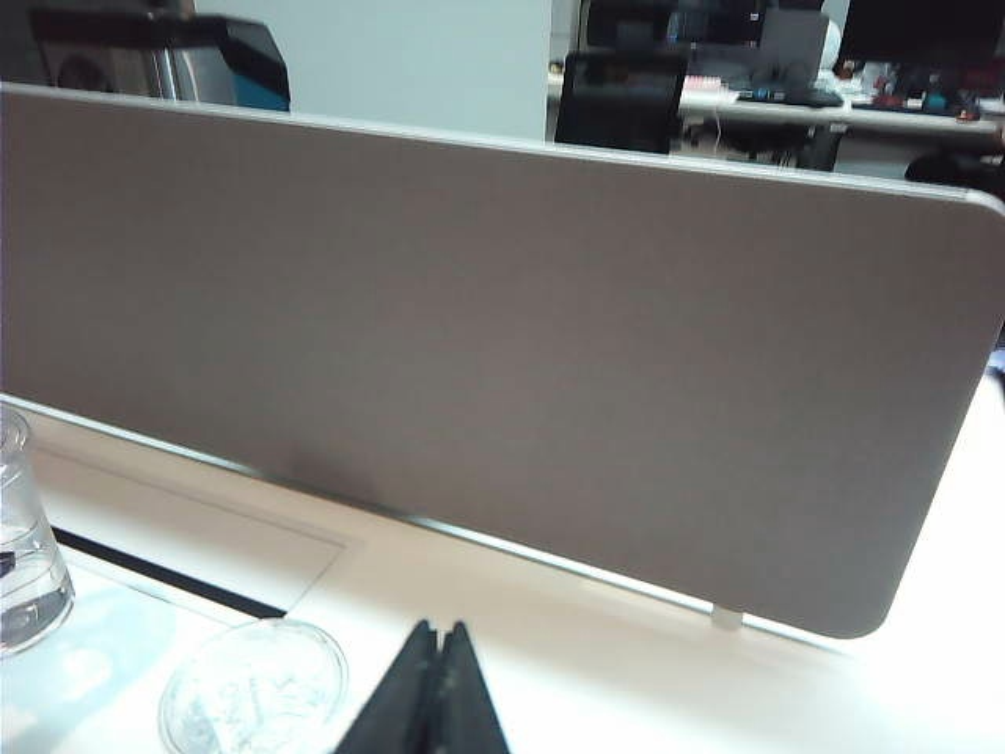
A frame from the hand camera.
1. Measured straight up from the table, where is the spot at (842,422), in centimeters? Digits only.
20.6
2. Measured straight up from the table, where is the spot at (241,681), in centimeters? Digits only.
11.2
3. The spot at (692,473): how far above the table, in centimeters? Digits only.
14.0
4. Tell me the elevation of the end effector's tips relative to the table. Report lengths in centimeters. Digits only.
36.3
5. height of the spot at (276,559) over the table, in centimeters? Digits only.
0.0
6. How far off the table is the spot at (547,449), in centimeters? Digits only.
12.8
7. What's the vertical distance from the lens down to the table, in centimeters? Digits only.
44.2
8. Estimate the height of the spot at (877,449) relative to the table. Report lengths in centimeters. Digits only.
19.2
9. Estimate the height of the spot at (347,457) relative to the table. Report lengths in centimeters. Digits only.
6.5
